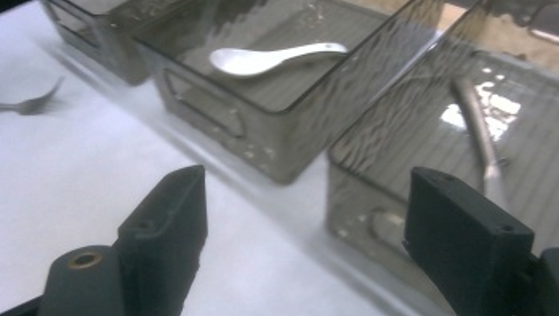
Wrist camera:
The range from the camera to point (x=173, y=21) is 291 millimeters.
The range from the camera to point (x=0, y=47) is 408 millimeters.
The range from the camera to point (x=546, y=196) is 246 millimeters.
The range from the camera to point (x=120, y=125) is 315 millimeters.
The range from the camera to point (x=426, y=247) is 91 millimeters.
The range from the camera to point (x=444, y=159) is 271 millimeters.
